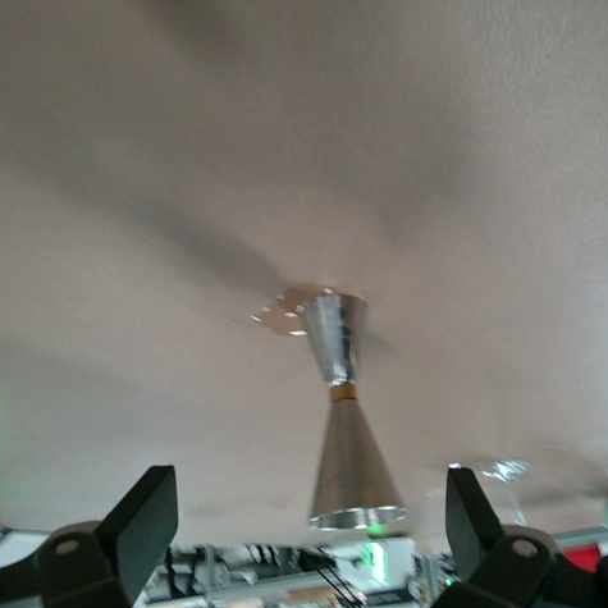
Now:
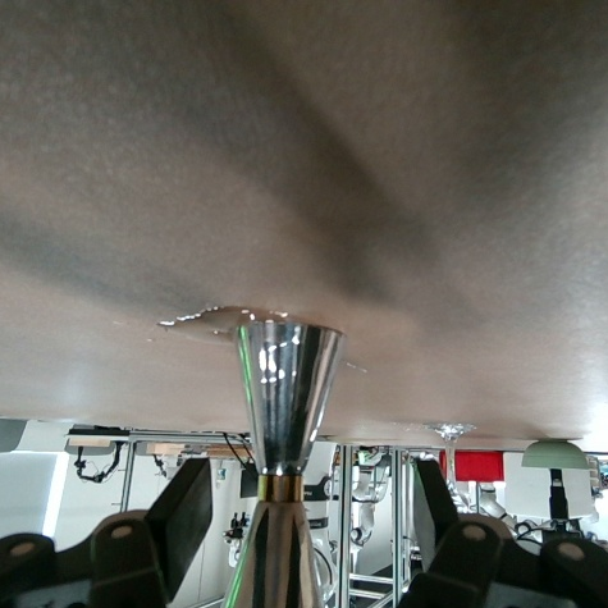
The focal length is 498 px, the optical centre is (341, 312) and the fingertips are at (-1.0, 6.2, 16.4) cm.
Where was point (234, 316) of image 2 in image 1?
[296, 298]
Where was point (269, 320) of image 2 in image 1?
[319, 297]
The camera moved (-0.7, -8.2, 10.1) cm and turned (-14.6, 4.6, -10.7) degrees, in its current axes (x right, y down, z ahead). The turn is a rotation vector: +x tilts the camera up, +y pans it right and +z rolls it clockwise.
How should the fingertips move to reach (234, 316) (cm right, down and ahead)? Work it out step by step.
Same point in image 1: (296, 298)
Lens distortion: small
With the camera's turn undone = (296, 298) rotated by (14.6, -4.6, 10.7) degrees = (268, 154)
Disparity in y = 154 - 316 = -162 px
Pixels from centre = 154 - 312 = -158 px
Depth = (focal length × move down - pixels from centre × move ahead) / disparity = (498 × (-8.2) - (-158) × 10.1) / (-162) = (-4083.6 - (-1595.8)) / (-162) = -2487.8 / (-162) = 15.4 cm
Right of the camera = (x - centre x) × depth / focal length = (234 - 341) × 15.4 / 498 = -3.3 cm
Down from the camera = (y - centre y) × depth / focal length = (316 - 312) × 15.4 / 498 = 0.1 cm
Offset = (right, down, depth) - fingertips = (-3.3, 0.1, 15.4) - (-1.0, 6.2, 16.4) = (-2.3, -6.1, -1.0) cm
Is that point where the fingertips would close? no
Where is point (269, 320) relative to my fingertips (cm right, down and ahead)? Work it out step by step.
Same point in image 1: (319, 297)
Lens distortion: small
With the camera's turn undone = (319, 297) rotated by (14.6, -4.6, 10.7) degrees = (293, 158)
Disparity in y = 158 - 320 = -162 px
Pixels from centre = 158 - 312 = -154 px
Depth = (focal length × move down - pixels from centre × move ahead) / disparity = (498 × (-8.2) - (-154) × 10.1) / (-162) = (-4083.6 - (-1555.4)) / (-162) = -2528.2 / (-162) = 15.6 cm
Right of the camera = (x - centre x) × depth / focal length = (269 - 341) × 15.6 / 498 = -2.3 cm
Down from the camera = (y - centre y) × depth / focal length = (320 - 312) × 15.6 / 498 = 0.3 cm
Offset = (right, down, depth) - fingertips = (-2.3, 0.3, 15.6) - (-1.0, 6.2, 16.4) = (-1.3, -5.9, -0.8) cm
Is that point where the fingertips would close? no
